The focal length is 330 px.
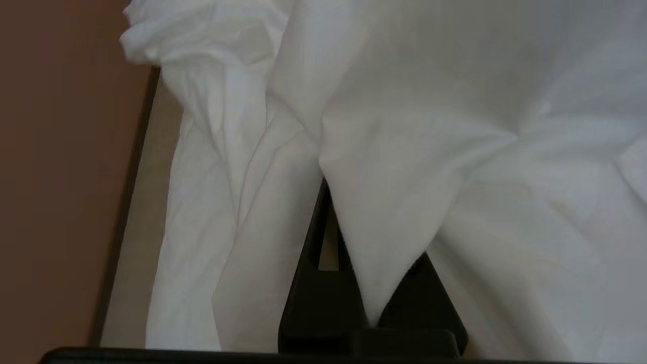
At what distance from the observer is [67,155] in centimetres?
108.4

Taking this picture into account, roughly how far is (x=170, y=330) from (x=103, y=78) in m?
1.299

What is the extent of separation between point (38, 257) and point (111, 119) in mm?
585

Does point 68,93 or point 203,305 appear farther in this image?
point 68,93

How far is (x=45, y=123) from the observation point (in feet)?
3.390

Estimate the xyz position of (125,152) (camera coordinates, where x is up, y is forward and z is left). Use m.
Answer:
(0.138, 1.318, 0.798)

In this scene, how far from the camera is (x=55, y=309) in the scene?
950 millimetres

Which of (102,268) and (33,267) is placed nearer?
(33,267)

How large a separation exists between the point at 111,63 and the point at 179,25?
3.760 feet

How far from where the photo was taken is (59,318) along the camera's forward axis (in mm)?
958

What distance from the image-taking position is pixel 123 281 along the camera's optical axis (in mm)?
1112

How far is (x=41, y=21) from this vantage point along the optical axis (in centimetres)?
109.5

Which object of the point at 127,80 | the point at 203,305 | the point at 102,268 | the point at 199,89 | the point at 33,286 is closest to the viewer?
the point at 203,305

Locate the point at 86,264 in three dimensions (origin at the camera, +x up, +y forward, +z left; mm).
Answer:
(-254, 1068, 777)

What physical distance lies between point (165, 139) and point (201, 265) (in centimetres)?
115.0

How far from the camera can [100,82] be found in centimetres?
127.0

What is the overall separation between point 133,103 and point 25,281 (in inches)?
31.83

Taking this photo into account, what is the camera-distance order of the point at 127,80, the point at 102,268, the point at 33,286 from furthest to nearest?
the point at 127,80 → the point at 102,268 → the point at 33,286

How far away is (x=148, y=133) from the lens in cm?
141.8

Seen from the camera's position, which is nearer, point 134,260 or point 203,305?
point 203,305

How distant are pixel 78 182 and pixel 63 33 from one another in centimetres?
54.4

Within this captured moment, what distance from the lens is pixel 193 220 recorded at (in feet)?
1.369

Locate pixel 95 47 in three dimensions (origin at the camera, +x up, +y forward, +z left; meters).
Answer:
(0.546, 1.283, 0.896)
